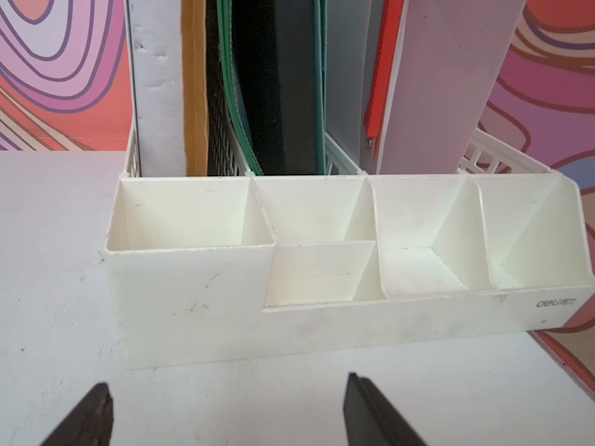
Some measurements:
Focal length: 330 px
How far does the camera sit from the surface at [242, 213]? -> 22.2 centimeters
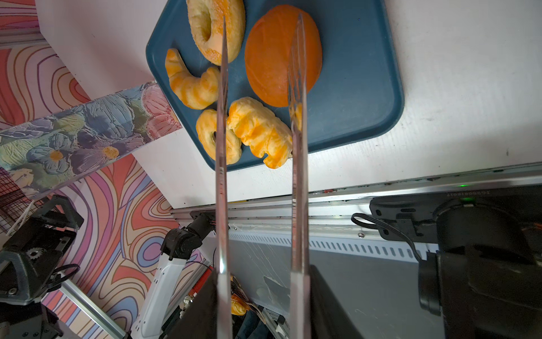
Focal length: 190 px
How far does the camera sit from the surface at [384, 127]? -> 21.8 centimeters
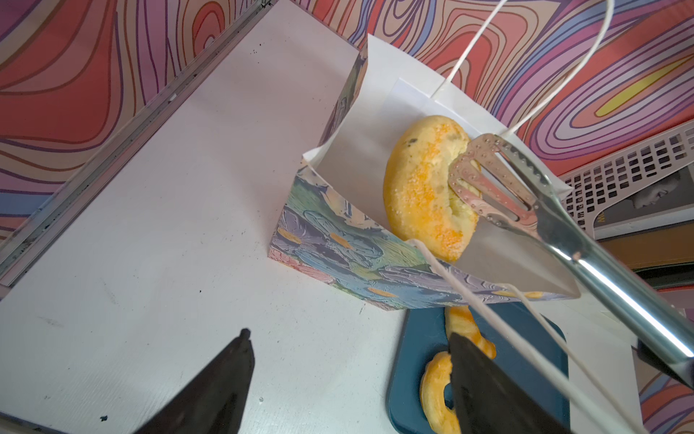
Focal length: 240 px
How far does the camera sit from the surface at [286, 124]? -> 42.9 centimeters
